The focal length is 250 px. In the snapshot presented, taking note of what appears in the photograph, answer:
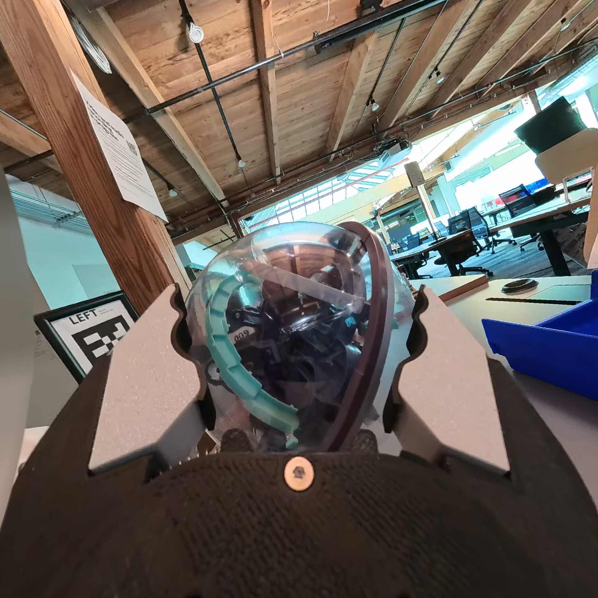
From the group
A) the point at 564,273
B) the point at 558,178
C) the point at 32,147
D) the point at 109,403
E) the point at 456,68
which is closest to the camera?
the point at 109,403

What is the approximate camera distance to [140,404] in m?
0.07

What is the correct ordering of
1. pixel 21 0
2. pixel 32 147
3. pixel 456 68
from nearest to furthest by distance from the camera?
pixel 21 0 → pixel 32 147 → pixel 456 68

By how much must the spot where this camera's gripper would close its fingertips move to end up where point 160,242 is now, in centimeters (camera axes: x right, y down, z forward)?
(-49.6, -18.8, 74.5)

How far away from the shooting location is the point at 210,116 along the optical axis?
128.17 inches

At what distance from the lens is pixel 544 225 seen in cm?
185.4

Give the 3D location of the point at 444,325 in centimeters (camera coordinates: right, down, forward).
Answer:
(5.5, 1.0, 9.4)

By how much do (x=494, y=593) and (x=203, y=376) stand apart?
0.07 metres

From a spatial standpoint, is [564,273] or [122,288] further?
[564,273]

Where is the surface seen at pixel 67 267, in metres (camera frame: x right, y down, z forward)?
(-2.848, -0.389, 3.085)

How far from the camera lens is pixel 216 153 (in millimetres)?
3998

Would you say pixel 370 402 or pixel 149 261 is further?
pixel 149 261

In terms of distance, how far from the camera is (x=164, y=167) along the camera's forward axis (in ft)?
12.40

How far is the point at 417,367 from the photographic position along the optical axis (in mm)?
77

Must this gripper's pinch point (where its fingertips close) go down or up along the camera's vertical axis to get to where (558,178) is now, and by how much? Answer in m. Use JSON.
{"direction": "up", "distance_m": 0.771}

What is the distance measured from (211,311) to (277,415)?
5.8 centimetres

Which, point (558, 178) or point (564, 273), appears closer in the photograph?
point (558, 178)

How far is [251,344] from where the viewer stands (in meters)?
0.12

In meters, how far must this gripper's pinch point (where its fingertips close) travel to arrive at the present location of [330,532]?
0.12

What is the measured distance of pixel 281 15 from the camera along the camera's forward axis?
7.949 ft

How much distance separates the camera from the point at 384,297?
0.356 feet

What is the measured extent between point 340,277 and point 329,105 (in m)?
5.04

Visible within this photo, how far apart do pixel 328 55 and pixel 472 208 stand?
11.558ft

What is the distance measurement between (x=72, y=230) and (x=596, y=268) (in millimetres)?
4769

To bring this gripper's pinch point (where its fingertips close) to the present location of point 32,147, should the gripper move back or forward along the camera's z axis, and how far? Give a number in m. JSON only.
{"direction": "forward", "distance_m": 2.260}

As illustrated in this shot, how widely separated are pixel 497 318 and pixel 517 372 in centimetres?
27.2

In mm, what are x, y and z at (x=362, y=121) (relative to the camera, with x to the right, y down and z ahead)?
(1251, -3524, 4976)
